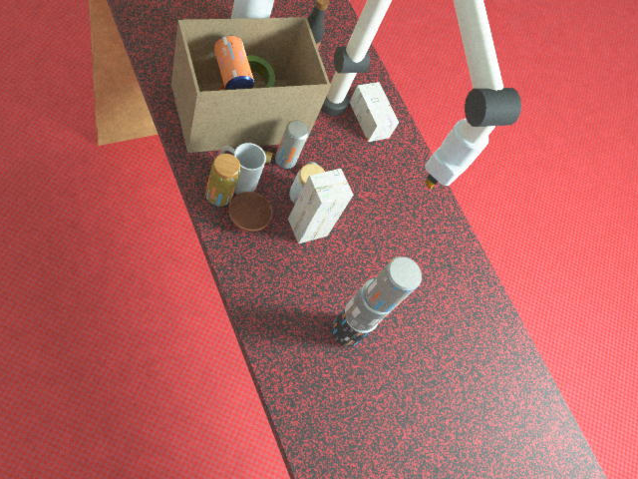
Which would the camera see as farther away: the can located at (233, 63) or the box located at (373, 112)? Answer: the box
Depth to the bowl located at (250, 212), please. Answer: 1.49m
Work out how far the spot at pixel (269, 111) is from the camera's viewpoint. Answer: 1.46m
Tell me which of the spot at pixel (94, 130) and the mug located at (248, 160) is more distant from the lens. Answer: the spot at pixel (94, 130)
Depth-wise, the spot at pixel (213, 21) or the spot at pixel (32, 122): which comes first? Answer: the spot at pixel (213, 21)
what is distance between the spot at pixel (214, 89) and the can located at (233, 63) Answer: 0.21m
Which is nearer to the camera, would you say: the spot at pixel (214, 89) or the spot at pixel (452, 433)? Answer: the spot at pixel (452, 433)
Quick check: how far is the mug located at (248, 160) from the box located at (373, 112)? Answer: 0.36m
